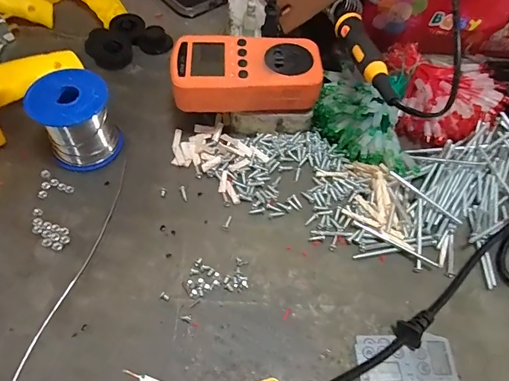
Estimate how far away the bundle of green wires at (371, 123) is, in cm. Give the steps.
Edges: (322, 87), (418, 169)
Physical size ≈ 11.7 cm
Size in pixels = √((418 − 322)² + (169 − 87)²) = 126 px
Focal length ≈ 380 px
Distance from the camera = focal length × physical size ÷ size in pixels = 380 × 11.7 ÷ 126 = 35.3 cm
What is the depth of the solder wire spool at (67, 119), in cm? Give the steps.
Edges: (47, 73), (107, 165)
Physical size ≈ 9.4 cm
Size in pixels = √((107 − 47)² + (165 − 73)²) = 110 px
Distance from the camera = focal length × physical size ÷ size in pixels = 380 × 9.4 ÷ 110 = 32.5 cm
